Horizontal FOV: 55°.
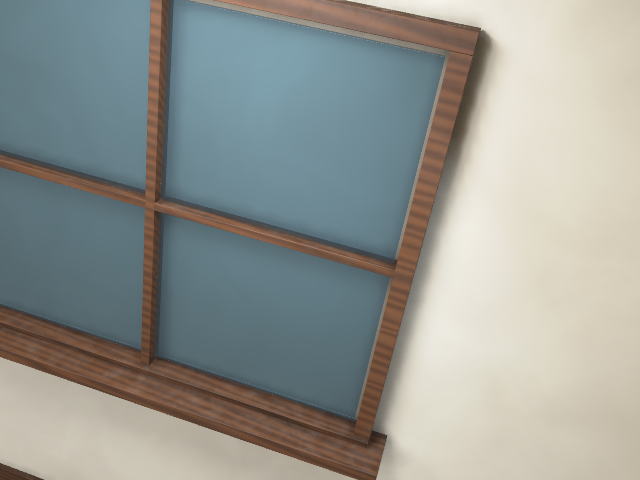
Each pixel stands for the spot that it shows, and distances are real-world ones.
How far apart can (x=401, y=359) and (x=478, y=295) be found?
311 mm

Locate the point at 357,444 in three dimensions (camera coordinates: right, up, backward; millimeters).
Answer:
(113, -618, -1856)

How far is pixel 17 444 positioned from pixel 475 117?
2177mm

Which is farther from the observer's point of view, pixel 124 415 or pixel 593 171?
pixel 124 415

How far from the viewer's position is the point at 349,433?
73.52 inches

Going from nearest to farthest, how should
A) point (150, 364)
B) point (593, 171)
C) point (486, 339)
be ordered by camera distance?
point (593, 171)
point (486, 339)
point (150, 364)

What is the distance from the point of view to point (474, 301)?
1.636m

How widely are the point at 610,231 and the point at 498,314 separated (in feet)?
1.156

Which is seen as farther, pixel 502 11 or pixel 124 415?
pixel 124 415

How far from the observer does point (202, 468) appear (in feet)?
7.266

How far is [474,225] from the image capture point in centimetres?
154.7

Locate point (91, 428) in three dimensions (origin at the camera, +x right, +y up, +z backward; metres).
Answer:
(-0.852, -0.703, -2.290)

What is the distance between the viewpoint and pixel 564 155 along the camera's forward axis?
1416 millimetres

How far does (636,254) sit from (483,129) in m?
0.475

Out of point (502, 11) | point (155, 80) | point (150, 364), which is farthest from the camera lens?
point (150, 364)

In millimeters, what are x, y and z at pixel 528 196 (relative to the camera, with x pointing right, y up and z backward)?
(502, 105, -1479)

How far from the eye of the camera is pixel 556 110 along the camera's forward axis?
1.380 m

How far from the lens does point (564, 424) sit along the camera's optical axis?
172.1 centimetres

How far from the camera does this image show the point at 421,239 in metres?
1.526

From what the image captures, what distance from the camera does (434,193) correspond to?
1467 millimetres

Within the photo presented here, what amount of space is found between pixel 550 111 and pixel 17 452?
2.355 m

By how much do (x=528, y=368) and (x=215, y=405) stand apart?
937mm

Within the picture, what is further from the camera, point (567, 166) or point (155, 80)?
point (155, 80)
